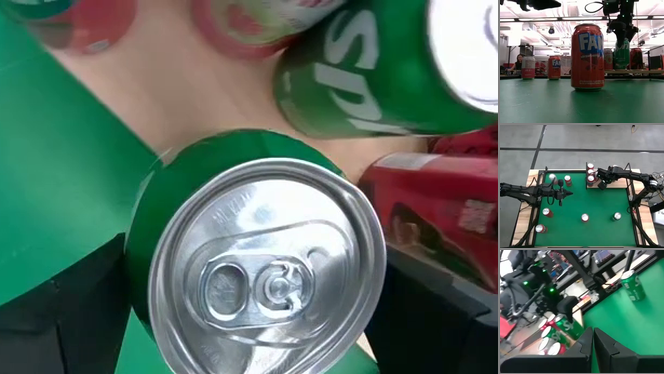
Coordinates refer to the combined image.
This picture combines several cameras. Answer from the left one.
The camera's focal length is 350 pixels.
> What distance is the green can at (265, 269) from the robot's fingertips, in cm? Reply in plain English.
roughly 3.6 cm
